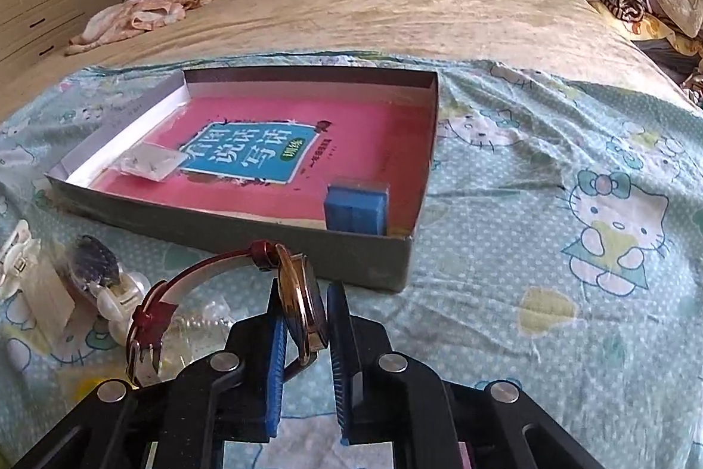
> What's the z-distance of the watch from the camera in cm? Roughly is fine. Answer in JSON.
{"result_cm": 9}
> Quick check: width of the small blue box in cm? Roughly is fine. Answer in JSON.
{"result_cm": 3}
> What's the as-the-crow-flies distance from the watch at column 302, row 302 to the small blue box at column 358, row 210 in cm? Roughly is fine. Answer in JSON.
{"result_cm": 9}
